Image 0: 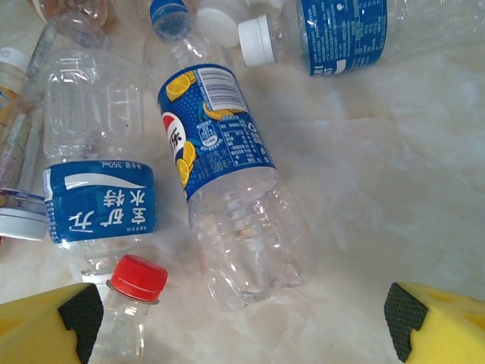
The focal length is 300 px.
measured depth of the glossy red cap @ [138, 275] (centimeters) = 16.4
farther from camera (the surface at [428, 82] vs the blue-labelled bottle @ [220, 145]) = surface at [428, 82]
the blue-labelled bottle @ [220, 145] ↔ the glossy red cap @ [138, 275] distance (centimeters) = 8.5
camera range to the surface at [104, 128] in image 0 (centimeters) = 18.2
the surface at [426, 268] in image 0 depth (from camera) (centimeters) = 17.0
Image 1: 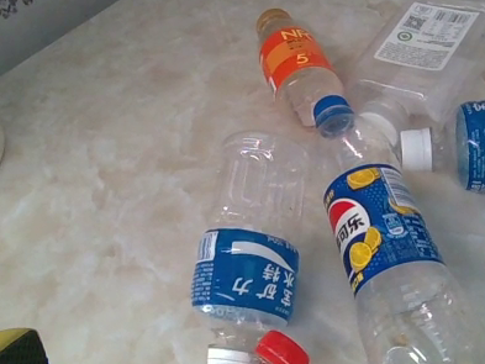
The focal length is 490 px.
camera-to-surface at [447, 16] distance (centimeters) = 40.4
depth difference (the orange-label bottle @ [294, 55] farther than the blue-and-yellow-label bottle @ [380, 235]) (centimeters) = 12.9
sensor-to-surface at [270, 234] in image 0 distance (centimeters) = 15.0
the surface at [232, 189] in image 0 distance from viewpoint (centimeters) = 15.1
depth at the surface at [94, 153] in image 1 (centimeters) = 48.9
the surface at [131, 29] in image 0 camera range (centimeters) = 29.2
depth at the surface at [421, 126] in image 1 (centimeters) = 35.6
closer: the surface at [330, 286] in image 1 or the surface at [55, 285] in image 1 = surface at [330, 286] in image 1
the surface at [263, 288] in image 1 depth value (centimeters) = 28.6
